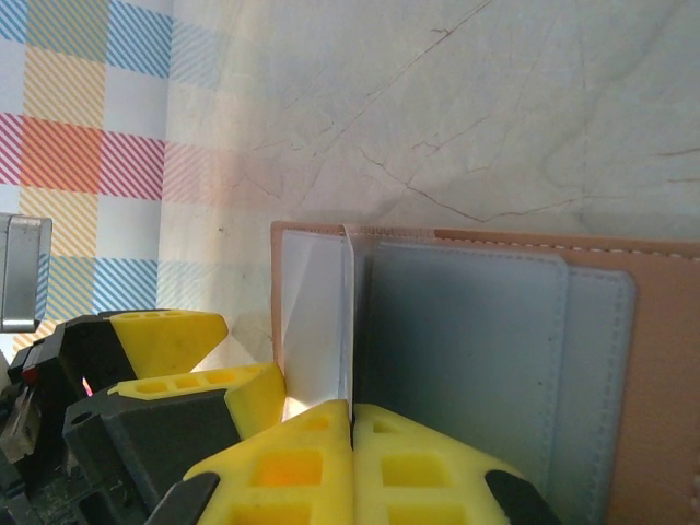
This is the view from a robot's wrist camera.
| the spot at pixel column 617, row 170 depth value | 72 millimetres |
| depth to the spot at pixel column 317, row 35 | 176 millimetres |
| camera range to the spot at pixel column 442, row 443 | 72 millimetres |
| the spot at pixel column 584, row 352 ↔ the spot at pixel column 617, row 170 distance | 31 millimetres |
| lens-to-spot at pixel column 652, row 420 distance | 63 millimetres |
| distance camera to the spot at pixel column 36, row 151 | 540 millimetres |
